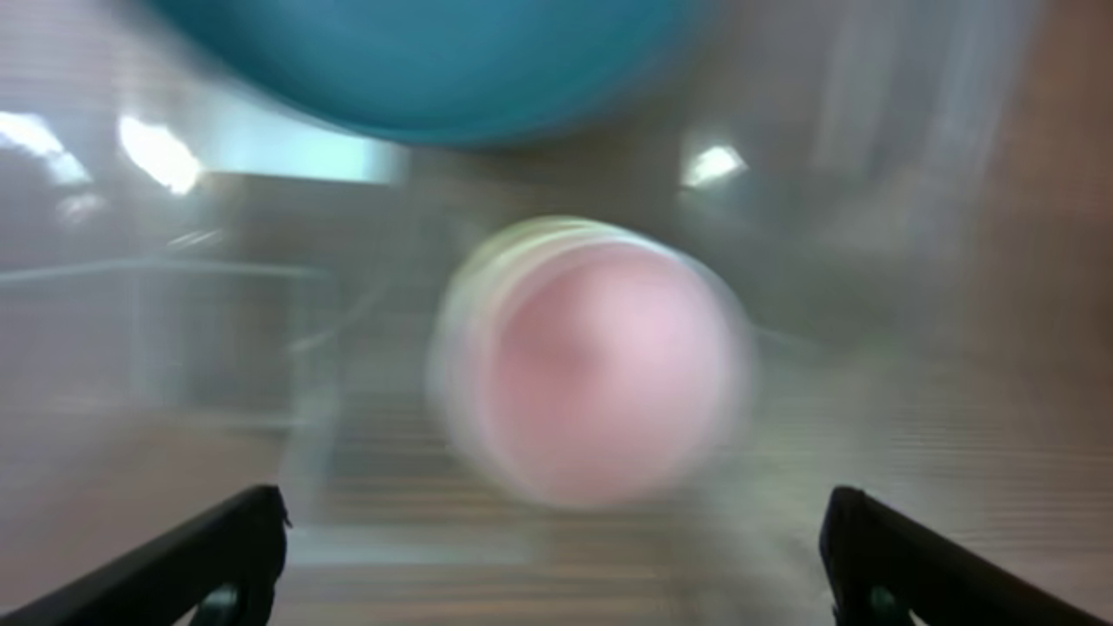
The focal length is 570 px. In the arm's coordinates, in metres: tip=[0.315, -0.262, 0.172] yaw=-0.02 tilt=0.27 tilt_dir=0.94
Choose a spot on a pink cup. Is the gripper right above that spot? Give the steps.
Pink cup: pixel (588, 371)
Going straight down, the gripper lands at: (520, 395)
Offset right in the image ≈ 0.018 m
Offset up in the image ≈ 0.006 m
Image right, in the arm's axes = (cos(yaw), sin(yaw)) = (cos(-0.02), sin(-0.02)) = (1.000, -0.020)
Image up, in the arm's axes = (-sin(yaw), cos(yaw)) = (0.020, 1.000)
Move = offset right × image right + offset up × image up = 0.018 × (1.000, -0.020) + 0.006 × (0.020, 1.000) = (0.018, 0.006) m
Goal = tip + move = (0.315, -0.262) + (0.018, 0.006) = (0.333, -0.256) m
Length of the move = √(0.018² + 0.006²) = 0.019 m
Lined up (within 0.02 m)? 0.019 < 0.02, so yes
